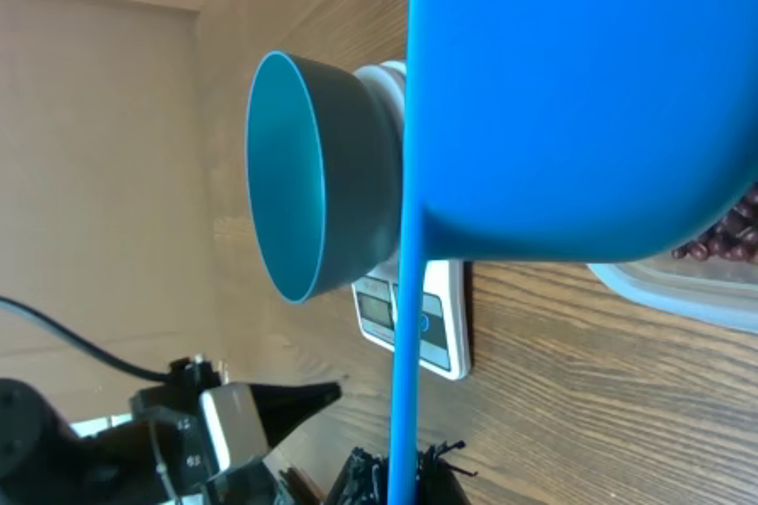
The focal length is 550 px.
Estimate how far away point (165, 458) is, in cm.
33.3
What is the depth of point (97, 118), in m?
0.91
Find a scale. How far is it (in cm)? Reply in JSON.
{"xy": [442, 349], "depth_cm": 38.2}
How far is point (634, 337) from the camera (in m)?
0.27
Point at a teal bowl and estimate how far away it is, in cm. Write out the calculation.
Location: (322, 136)
Edge pixels: (323, 65), (323, 291)
Size in pixels = 291 − 65 = 226 px
Physical size ≈ 13.6 cm
Distance = focal length × physical size / size in pixels = 550 × 13.6 / 226 = 33.1 cm
